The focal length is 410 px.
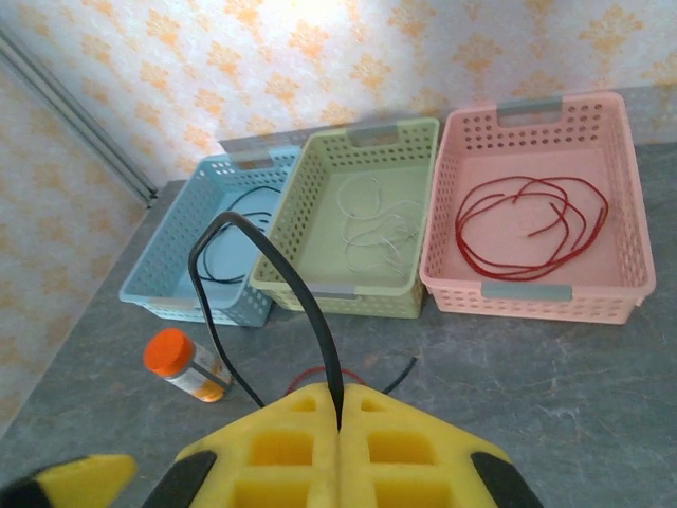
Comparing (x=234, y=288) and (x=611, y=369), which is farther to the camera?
(x=234, y=288)

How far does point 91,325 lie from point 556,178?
0.759m

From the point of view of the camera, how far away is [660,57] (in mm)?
469

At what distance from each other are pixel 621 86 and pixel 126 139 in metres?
0.837

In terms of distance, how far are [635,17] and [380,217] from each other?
37.3cm

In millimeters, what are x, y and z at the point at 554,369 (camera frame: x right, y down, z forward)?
(216, 122, 418)

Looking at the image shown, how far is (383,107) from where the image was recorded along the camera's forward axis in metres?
0.615

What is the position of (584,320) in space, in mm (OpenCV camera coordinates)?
(252, 73, 429)

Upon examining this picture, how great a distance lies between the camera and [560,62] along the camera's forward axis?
19.72 inches

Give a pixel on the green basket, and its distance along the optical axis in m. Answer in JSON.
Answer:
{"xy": [349, 300], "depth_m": 0.488}

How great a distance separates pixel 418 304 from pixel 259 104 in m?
0.415

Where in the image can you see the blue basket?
(160,297)

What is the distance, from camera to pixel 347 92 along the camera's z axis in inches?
24.00

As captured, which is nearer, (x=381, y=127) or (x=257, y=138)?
(x=381, y=127)

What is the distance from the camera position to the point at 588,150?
0.563 metres

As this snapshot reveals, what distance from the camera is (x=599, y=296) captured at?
0.366 metres

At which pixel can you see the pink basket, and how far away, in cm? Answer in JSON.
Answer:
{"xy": [550, 300], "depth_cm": 38.5}

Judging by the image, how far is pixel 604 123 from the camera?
20.74 inches

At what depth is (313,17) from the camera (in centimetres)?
53.0

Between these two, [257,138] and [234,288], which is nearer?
[234,288]

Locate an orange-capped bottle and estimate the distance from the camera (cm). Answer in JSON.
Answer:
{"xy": [185, 365], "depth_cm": 46.2}
